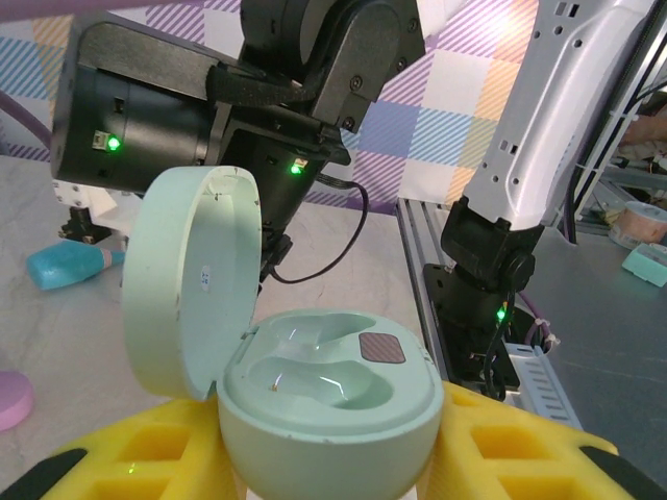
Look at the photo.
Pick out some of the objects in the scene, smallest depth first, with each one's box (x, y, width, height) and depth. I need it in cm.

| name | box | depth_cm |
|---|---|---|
| mint green box | [122, 167, 323, 333] | 5.9 |
| mint green box | [622, 244, 45, 44] | 61.9 |

